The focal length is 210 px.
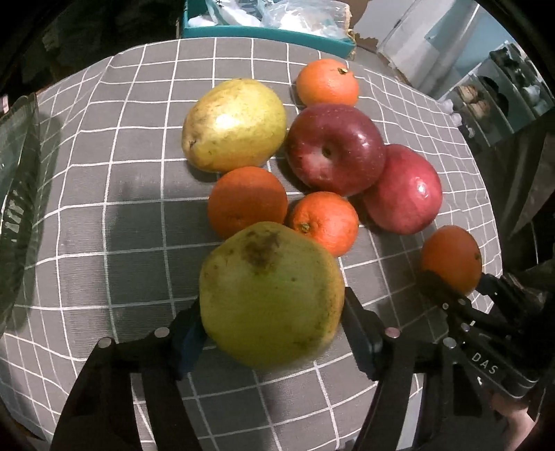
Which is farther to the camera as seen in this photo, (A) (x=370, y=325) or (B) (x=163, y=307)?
(B) (x=163, y=307)

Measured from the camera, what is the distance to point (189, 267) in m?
0.123

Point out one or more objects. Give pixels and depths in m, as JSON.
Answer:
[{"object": "checked cloth", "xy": [121, 243], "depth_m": 0.106}, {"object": "green pear", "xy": [271, 295], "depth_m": 0.073}, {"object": "yellow pear", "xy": [234, 125], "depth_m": 0.095}]

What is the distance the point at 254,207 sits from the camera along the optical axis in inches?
4.23

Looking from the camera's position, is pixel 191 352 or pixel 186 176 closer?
pixel 191 352

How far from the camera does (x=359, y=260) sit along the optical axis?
16.4 cm

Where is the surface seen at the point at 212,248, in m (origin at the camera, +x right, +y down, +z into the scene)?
(-0.040, 0.009, 0.132)

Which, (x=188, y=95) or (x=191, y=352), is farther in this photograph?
(x=188, y=95)

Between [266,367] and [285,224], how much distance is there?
9.1 centimetres

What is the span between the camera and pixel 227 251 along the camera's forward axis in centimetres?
8.2

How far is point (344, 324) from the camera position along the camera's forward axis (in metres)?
0.093

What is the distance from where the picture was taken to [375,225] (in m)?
0.181

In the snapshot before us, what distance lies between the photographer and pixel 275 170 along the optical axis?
6.43 inches

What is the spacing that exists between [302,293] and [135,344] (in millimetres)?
73

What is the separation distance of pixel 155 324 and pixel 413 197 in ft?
0.611

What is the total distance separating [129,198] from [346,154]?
14.1 centimetres

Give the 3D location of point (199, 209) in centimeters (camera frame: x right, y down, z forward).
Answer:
(-5.0, -1.7, 13.5)

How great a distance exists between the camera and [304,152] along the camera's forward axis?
5.22 inches
